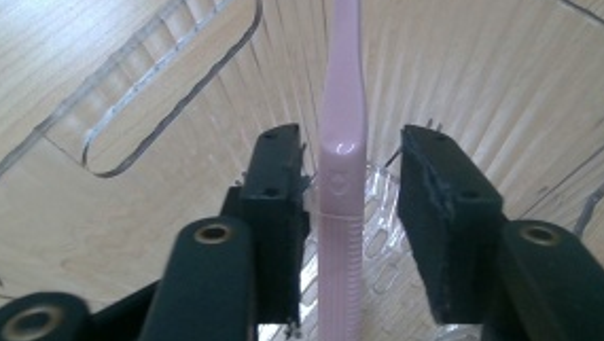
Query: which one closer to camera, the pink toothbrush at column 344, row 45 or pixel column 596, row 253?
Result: the pink toothbrush at column 344, row 45
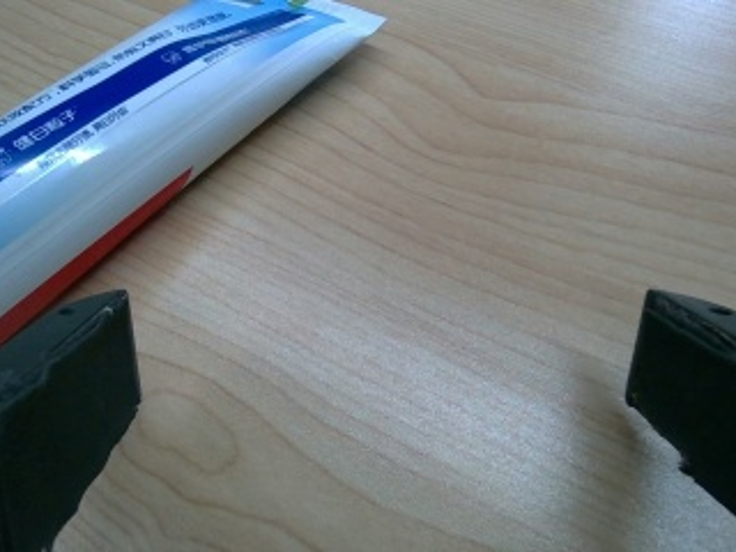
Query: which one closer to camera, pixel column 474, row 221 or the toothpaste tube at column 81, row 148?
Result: the toothpaste tube at column 81, row 148
